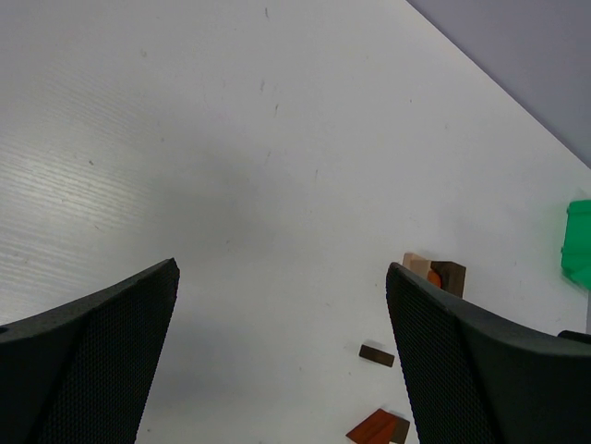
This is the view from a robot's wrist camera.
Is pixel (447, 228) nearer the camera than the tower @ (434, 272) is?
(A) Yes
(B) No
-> B
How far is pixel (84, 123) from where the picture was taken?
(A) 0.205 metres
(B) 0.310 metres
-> B
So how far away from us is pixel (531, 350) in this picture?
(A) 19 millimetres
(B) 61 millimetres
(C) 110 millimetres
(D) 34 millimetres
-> B
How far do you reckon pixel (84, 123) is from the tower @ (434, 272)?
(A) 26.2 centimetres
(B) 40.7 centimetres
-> B
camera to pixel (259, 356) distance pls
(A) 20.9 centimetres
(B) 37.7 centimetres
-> B
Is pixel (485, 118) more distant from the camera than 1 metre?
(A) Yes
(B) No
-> B
